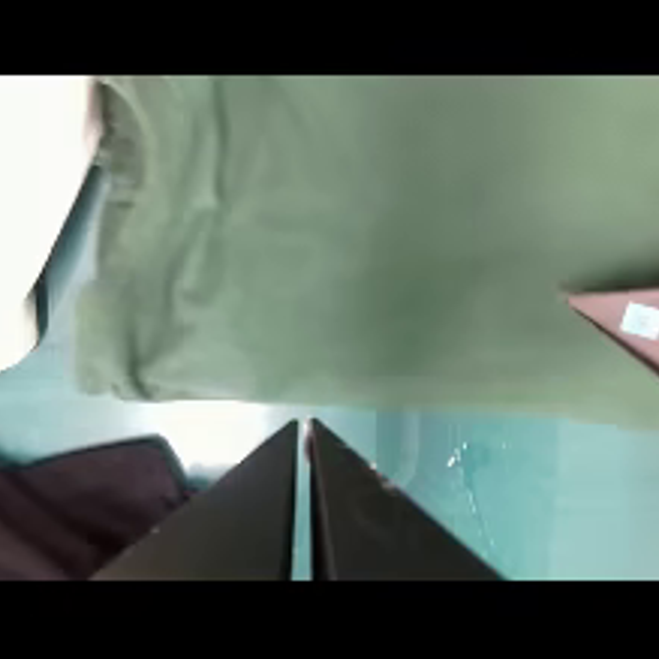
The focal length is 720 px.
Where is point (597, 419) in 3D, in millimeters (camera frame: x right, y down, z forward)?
(158, 53, 431)

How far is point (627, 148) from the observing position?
36.2 cm

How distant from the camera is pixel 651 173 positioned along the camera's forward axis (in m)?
0.365

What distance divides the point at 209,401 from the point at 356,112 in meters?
0.186

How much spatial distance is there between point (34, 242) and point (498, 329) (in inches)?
9.67

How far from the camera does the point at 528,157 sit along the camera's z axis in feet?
1.184

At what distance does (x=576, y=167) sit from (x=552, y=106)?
0.106 feet

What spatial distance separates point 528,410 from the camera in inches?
16.91

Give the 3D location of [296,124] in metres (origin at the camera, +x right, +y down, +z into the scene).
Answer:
(-0.016, -0.099, 0.351)

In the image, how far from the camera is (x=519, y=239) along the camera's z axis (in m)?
0.378

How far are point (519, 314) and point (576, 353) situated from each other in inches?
1.67

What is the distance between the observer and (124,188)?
371 mm

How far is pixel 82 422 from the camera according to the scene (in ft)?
1.402

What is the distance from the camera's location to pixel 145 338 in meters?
0.406

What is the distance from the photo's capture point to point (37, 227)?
34.8 cm

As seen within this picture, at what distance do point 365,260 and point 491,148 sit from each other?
0.084m

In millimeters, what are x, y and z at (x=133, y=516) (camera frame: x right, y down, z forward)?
(-116, 111, 425)

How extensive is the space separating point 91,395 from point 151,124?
168mm
